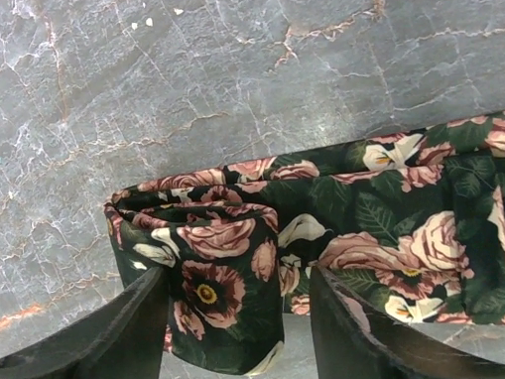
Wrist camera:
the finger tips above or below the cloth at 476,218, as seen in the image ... Below.
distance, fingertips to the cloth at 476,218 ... 7.6 centimetres.
